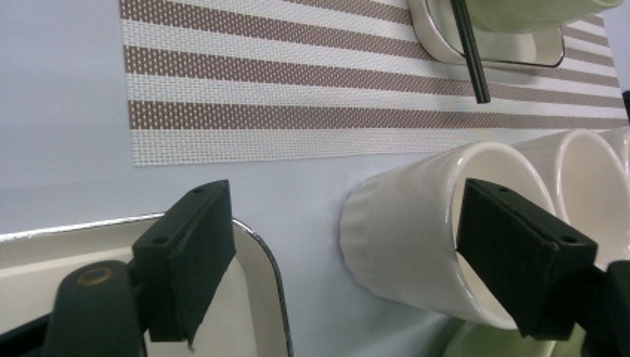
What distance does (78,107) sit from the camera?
11.6 centimetres

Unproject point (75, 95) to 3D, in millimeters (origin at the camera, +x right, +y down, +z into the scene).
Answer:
(-87, -30, 116)

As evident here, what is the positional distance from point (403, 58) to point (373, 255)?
0.418 feet

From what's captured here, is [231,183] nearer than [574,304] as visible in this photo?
No

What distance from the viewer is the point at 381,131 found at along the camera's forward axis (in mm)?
178

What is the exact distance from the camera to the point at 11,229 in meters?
0.10

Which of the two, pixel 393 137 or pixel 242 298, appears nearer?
pixel 242 298

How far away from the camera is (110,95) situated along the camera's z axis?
4.77 inches

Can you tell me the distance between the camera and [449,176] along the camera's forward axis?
10.2cm

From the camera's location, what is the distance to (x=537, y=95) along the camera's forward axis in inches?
10.29

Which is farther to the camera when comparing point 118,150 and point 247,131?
point 247,131

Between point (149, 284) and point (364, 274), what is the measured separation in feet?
0.31

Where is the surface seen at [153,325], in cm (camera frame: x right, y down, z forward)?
(-3.4, 3.1, 6.7)

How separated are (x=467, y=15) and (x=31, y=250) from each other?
0.23 m

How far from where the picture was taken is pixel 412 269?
0.11 m

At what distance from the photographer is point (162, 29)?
0.13 meters

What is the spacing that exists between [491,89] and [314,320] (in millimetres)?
202

